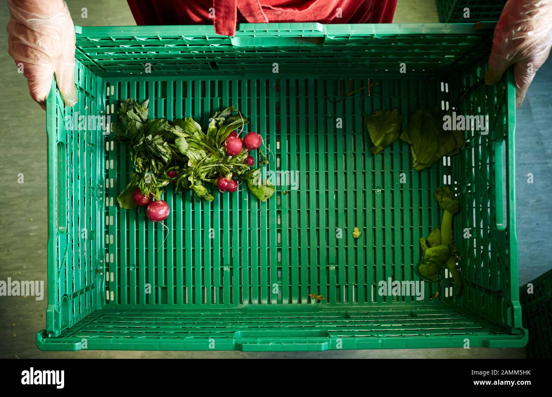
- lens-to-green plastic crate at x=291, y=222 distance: 70.4 centimetres.
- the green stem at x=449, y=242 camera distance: 69.2 centimetres.
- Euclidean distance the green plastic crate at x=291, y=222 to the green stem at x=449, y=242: 20.6 centimetres.
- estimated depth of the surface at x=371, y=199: 70.4 centimetres.
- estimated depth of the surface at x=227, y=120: 69.0 centimetres.
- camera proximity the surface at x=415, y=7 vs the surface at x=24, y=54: The surface at x=24, y=54.
